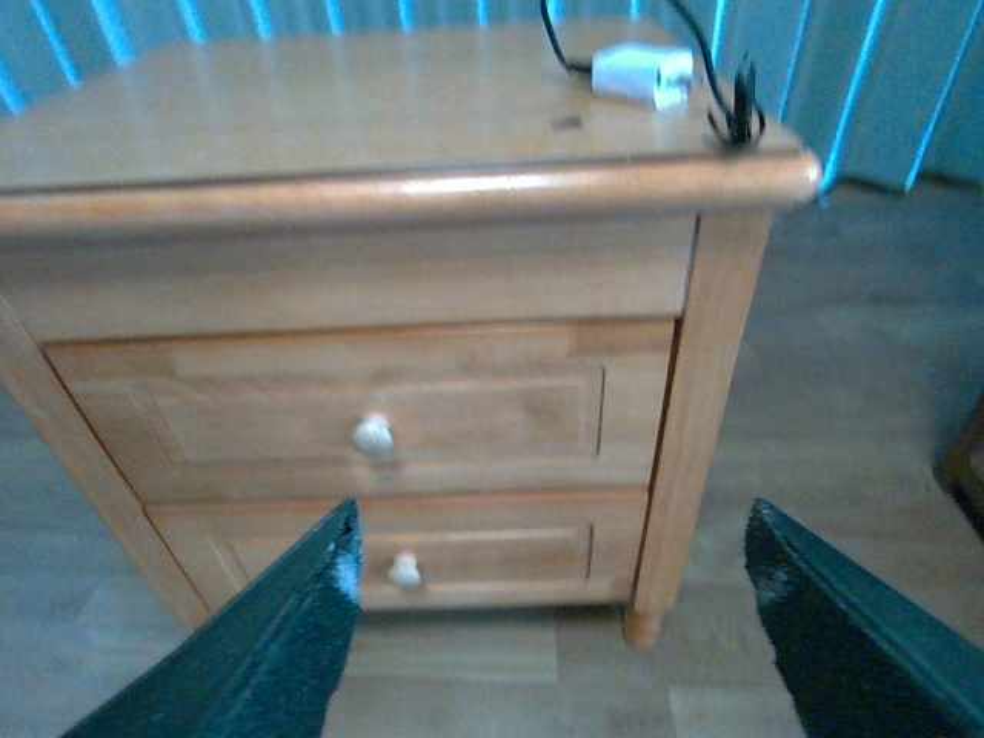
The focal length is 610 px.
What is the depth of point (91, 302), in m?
0.34
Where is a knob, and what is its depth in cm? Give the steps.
Pixel: (405, 575)
Edges: (399, 554), (408, 589)
Apparent size = √((408 - 399)² + (589 - 554)²) = 36 px
Actual size ≈ 3.0 cm
Depth = focal length · actual size / apparent size = 610 · 3.0 / 36 = 50.8 cm
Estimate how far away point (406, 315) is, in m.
0.34
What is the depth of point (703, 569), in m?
0.67
